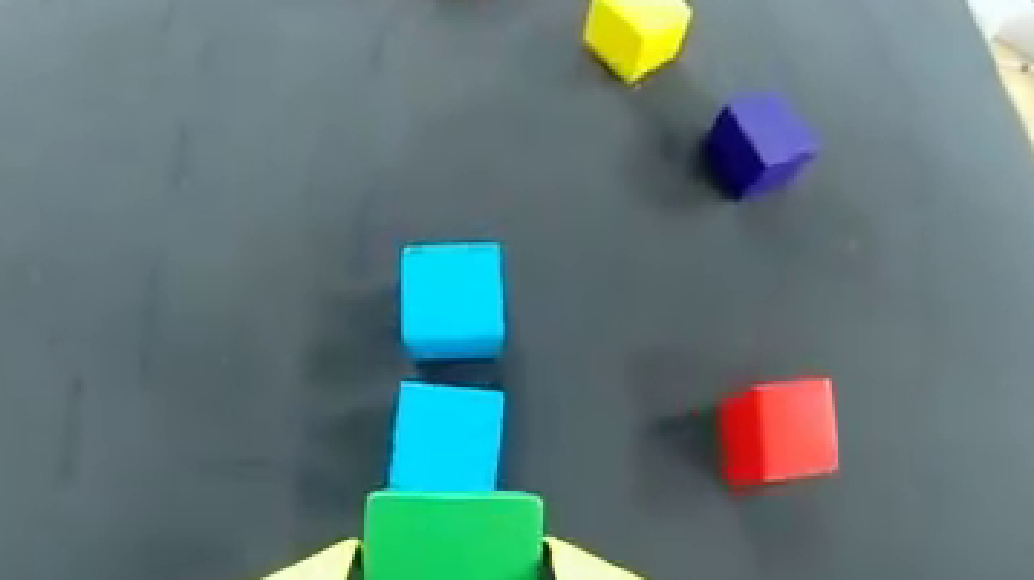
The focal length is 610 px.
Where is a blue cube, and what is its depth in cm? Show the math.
Location: (452, 278)
Edge pixels: (402, 301), (504, 301)
Apparent span = 504 - 402 = 102 px
True span ~ 3.1 cm
Depth = focal length * true span / apparent span = 610 * 3.1 / 102 = 18.5 cm
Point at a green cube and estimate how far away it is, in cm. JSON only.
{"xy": [452, 558], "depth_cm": 9.8}
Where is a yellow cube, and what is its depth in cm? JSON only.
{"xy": [636, 30], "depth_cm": 21.4}
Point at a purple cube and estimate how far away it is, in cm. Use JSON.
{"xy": [758, 145], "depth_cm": 19.5}
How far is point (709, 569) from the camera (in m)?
0.184
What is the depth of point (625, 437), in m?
0.199
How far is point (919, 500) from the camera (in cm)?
18.3
